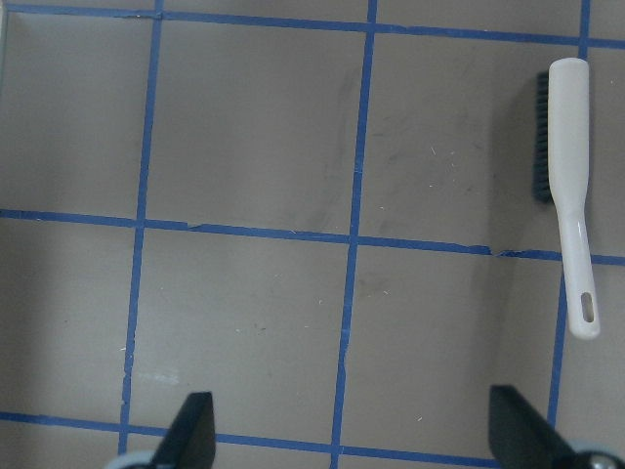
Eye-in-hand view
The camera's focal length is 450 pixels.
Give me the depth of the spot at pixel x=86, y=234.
0.52 m.
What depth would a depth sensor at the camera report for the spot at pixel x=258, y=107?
0.51 m.
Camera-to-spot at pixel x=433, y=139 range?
0.50 m.
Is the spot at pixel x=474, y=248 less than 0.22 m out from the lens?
No.
